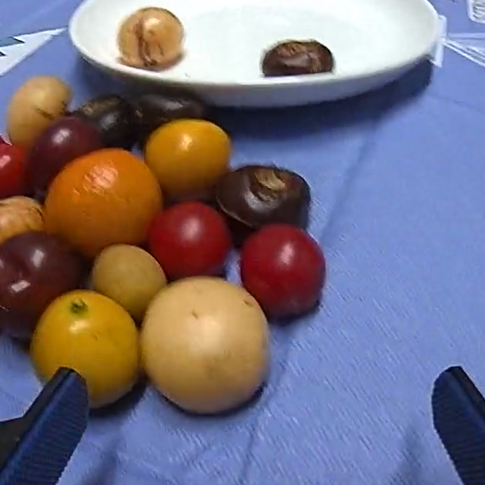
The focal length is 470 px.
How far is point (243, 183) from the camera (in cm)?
18.9
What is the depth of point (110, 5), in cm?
32.4
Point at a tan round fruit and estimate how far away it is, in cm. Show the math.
Position in the image: (203, 329)
Edge pixels: (205, 278), (205, 413)
Apparent span = 413 − 278 = 135 px
True span ≈ 4.3 cm
Depth = focal length × true span / apparent span = 470 × 4.3 / 135 = 15.0 cm
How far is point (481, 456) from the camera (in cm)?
8.0
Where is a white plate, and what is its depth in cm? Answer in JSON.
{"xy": [237, 2], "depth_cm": 36.4}
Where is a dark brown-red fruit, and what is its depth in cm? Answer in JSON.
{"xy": [32, 270], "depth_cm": 14.9}
